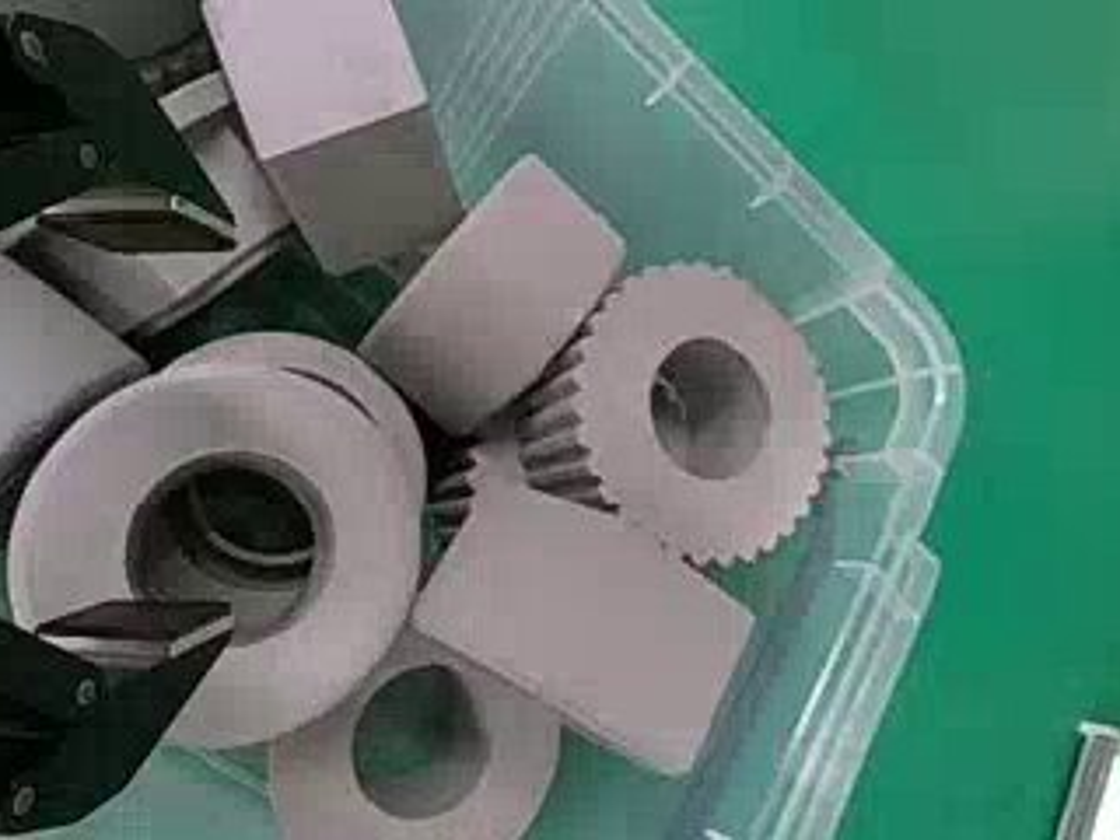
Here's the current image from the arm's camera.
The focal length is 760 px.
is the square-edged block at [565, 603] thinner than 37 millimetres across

no

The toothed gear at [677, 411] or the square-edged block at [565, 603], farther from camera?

toothed gear

